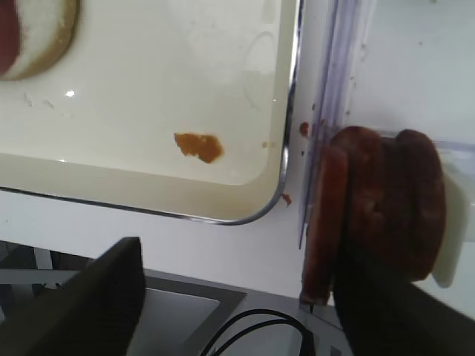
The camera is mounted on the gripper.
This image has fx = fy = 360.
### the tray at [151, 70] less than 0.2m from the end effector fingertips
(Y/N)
Y

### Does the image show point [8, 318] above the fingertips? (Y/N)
N

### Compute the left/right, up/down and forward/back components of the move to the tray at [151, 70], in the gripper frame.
0.043m left, then 0.052m up, then 0.086m forward

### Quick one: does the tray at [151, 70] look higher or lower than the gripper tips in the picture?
higher

